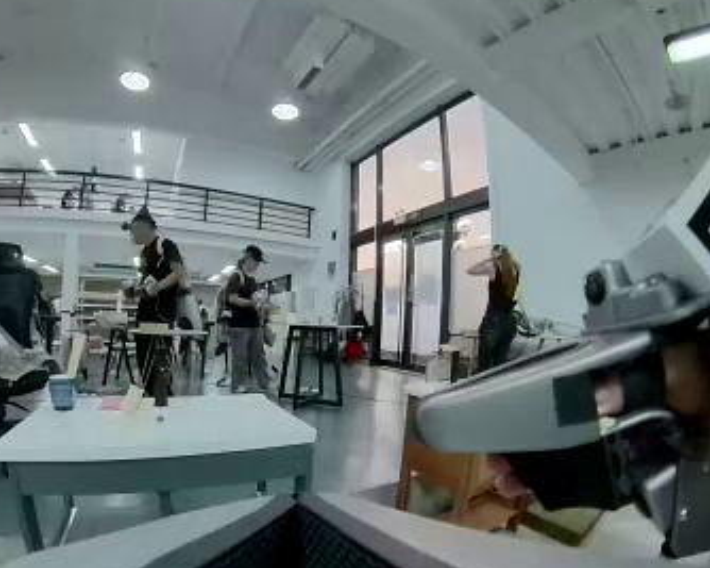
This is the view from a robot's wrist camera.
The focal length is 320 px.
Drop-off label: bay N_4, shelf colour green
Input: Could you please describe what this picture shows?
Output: The picture shows a bright, high-ceilinged workspace with white tables, a few people standing, tall glass doors and an upper level with a railing, with a gripper device in the foreground on the right.
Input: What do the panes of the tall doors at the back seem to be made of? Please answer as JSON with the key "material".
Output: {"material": "glass"}
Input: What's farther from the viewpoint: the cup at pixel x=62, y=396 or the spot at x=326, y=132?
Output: spot at x=326, y=132
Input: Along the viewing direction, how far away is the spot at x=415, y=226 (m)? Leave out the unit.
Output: 5.59
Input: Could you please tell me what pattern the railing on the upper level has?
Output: It has dark horizontal bars running between upright posts.
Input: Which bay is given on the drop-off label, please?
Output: Bay N_4
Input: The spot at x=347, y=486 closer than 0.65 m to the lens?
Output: no
